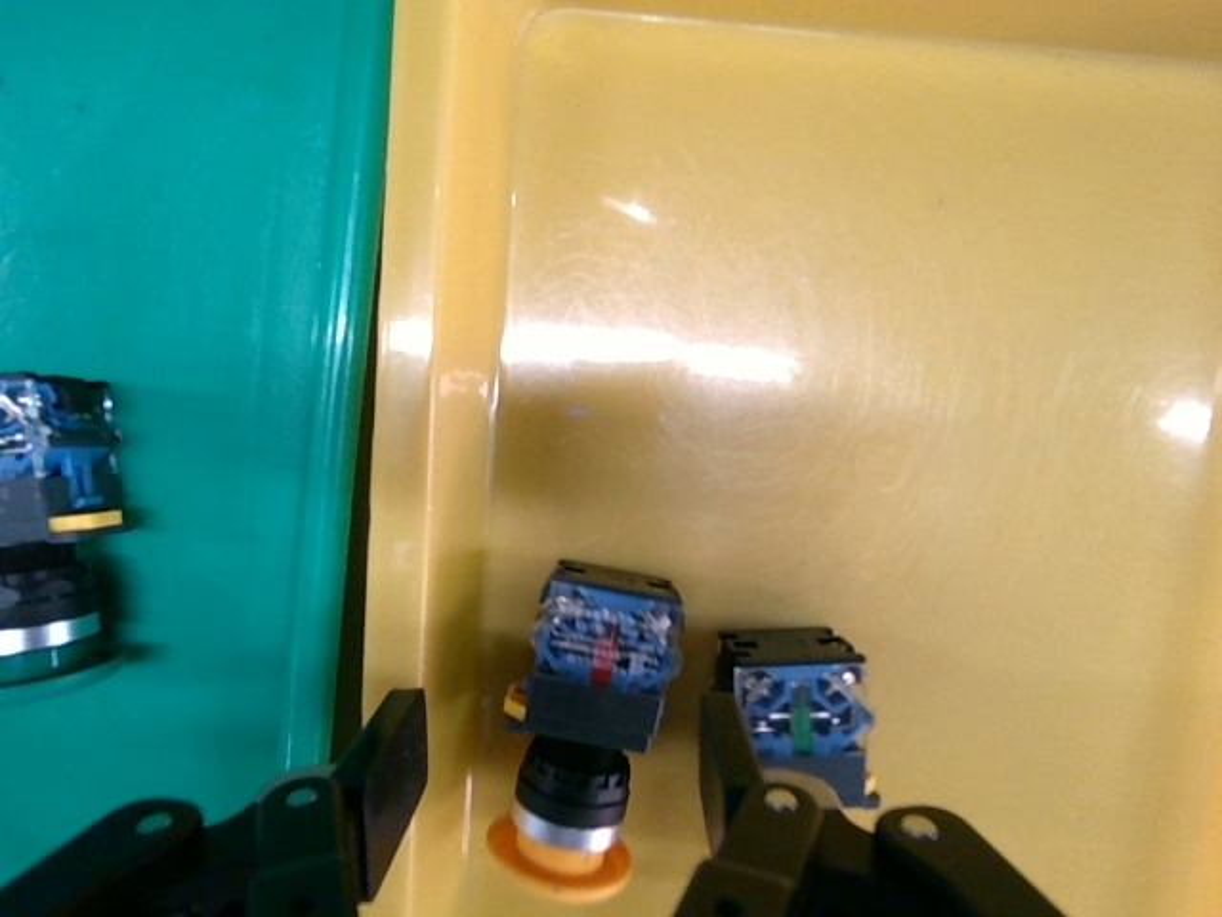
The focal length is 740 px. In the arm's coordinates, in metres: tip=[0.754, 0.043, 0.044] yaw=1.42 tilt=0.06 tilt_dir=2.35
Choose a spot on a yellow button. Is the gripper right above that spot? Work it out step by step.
Yellow button: at (583, 738)
Spot straight below the gripper: (568, 702)
Gap right in the picture ≈ 0.003 m
Gap up in the picture ≈ -0.009 m
Picture right, in the arm's axes = (cos(yaw), sin(yaw)) = (cos(1.42), sin(1.42)) = (0.150, 0.989)
Picture up, in the arm's axes = (-sin(yaw), cos(yaw)) = (-0.989, 0.150)
Move = gap right * picture right + gap up * picture up = 0.003 * (0.150, 0.989) + (-0.009) * (-0.989, 0.150) = (0.009, 0.002) m
New position = tip + move = (0.754, 0.043) + (0.009, 0.002) = (0.763, 0.045) m
Distance to move = sqrt(0.009^2 + 0.002^2) = 0.009 m
Lined up (within 0.02 m)? 0.009 < 0.02, so yes
